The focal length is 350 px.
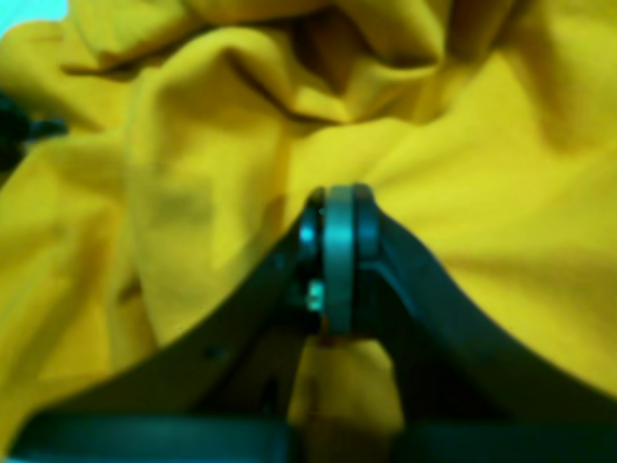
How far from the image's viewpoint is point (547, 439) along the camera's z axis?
0.035m

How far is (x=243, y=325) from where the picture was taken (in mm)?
66

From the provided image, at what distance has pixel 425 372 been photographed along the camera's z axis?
0.066 metres

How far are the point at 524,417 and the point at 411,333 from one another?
0.091 ft

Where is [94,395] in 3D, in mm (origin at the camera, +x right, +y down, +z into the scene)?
(-30, 23, 52)

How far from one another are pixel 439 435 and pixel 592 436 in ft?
0.055

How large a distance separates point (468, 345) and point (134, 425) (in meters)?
0.048

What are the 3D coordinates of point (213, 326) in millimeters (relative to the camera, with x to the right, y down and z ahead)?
(-17, 17, 67)

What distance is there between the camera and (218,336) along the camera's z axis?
0.064m

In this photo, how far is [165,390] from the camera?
0.172ft

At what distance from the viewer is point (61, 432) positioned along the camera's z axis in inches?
1.61

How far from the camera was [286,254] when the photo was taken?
8.7 centimetres

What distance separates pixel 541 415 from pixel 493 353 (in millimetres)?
12

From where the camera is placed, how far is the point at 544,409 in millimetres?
44

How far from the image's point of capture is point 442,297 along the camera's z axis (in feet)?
0.224

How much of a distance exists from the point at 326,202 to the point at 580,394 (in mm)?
68

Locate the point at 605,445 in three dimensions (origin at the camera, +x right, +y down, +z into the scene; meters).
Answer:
(0.032, 0.023, 0.035)
